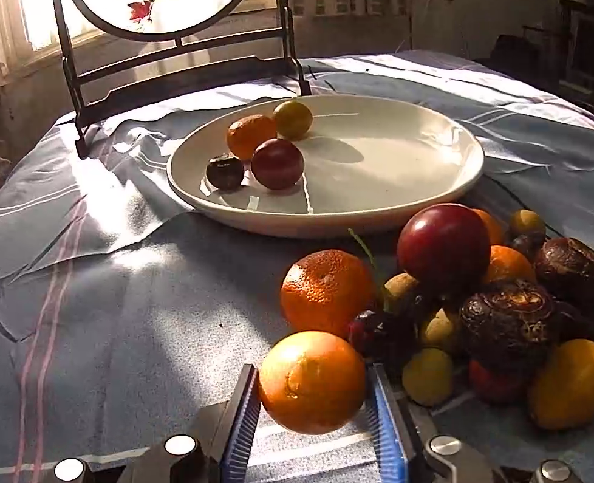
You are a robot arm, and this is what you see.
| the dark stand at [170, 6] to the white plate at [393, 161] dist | 17 in. |
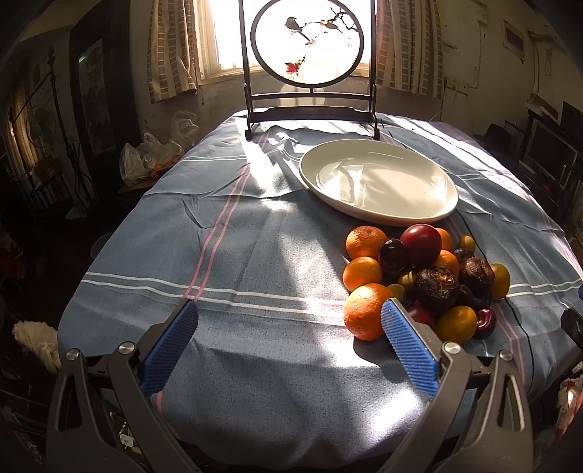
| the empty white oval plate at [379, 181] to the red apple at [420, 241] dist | 8 in. |
